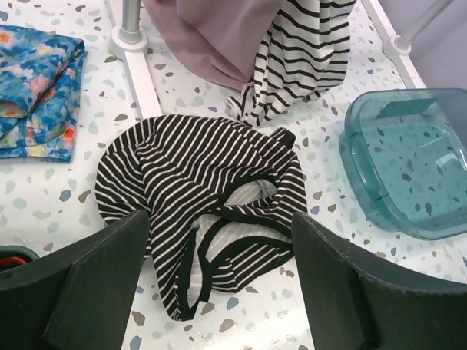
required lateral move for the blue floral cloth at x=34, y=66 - left
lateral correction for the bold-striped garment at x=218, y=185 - left
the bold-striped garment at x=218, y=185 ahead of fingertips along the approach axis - 14.7 centimetres
